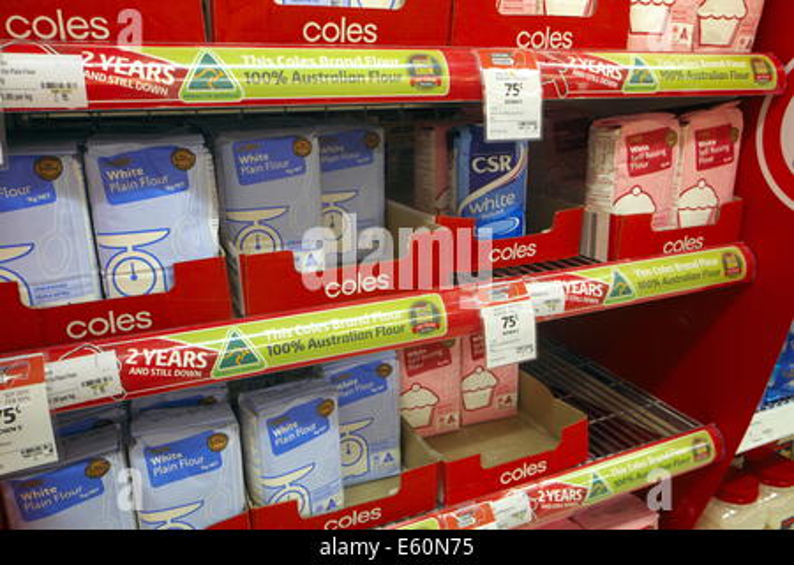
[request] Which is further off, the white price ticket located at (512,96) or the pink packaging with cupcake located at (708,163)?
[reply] pink packaging with cupcake
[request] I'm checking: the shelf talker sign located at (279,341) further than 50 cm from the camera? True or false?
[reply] true
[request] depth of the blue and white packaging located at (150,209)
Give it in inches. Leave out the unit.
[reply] 33.5
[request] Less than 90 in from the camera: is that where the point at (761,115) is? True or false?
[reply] true
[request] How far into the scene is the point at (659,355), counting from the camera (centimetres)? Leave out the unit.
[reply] 129.3
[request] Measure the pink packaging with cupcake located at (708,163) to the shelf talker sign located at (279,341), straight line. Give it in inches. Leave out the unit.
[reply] 22.0
